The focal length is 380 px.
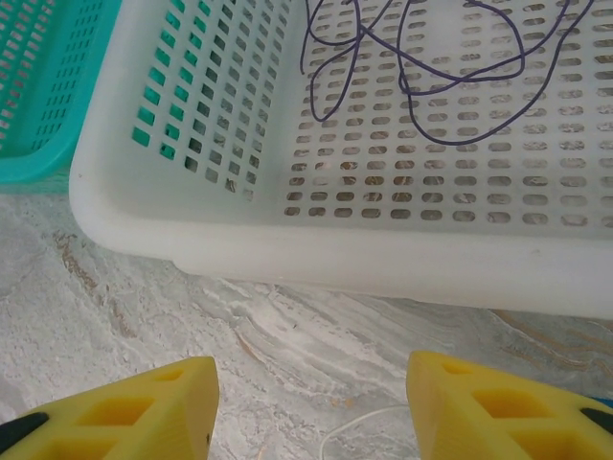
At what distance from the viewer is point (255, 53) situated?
22.5 centimetres

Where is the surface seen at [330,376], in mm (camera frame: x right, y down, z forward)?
(12, 76, 194)

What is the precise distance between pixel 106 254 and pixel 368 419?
212 millimetres

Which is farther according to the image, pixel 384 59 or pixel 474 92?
pixel 384 59

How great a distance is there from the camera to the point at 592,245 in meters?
0.082

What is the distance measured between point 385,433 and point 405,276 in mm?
121

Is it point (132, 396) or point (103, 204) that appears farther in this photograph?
point (103, 204)

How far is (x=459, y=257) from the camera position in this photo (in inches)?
3.51

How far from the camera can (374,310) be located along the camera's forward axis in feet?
0.641

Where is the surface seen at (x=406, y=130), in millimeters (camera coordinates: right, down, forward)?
(56, -56, 211)

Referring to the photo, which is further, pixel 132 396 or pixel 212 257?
pixel 212 257

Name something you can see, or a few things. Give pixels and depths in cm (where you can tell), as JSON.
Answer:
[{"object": "white cable", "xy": [356, 422]}, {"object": "table", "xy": [144, 307], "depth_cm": 24.7}, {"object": "white basket", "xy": [383, 254], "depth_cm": 9.5}]

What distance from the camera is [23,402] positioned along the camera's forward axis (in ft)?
0.847

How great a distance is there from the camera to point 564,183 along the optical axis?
6.92 inches

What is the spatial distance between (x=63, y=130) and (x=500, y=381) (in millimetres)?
180

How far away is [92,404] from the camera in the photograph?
0.223ft

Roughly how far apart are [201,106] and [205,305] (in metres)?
0.117

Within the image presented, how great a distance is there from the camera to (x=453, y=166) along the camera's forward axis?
0.197 metres
